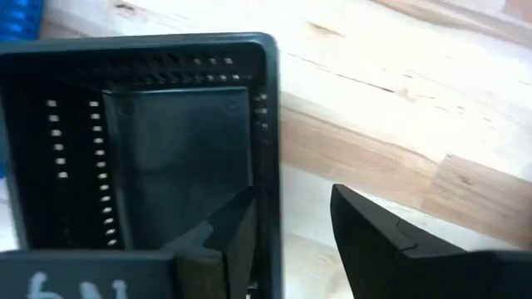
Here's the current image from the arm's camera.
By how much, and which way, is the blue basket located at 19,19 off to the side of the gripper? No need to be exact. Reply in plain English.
6 inches left, roughly.

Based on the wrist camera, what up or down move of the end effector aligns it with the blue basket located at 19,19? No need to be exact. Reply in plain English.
Jog 3 inches up.

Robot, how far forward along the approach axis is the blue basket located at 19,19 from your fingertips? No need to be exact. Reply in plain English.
Something like 3 inches.

